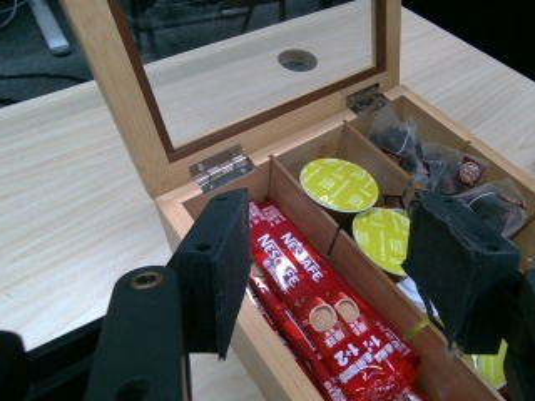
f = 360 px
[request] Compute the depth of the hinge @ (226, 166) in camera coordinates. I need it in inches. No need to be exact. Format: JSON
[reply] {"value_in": 9}
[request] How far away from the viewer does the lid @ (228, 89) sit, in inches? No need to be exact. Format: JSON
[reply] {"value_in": 9}
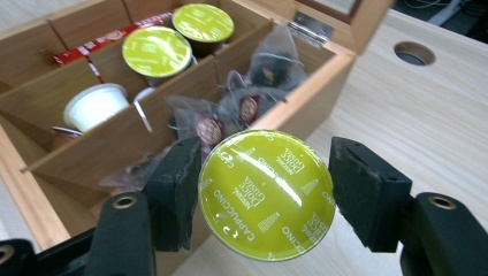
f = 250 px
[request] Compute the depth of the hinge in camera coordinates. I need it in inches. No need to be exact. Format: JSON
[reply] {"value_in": 8}
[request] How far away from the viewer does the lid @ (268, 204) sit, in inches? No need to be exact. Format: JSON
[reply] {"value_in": 3}
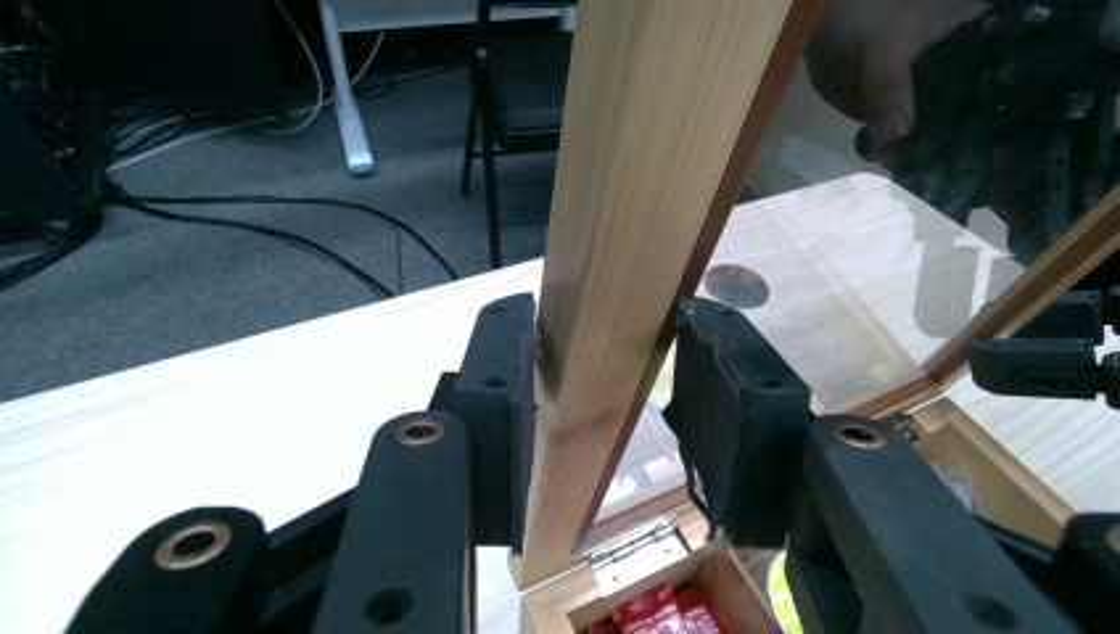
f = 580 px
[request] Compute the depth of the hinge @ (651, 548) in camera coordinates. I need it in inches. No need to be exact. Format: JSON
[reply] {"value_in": 9}
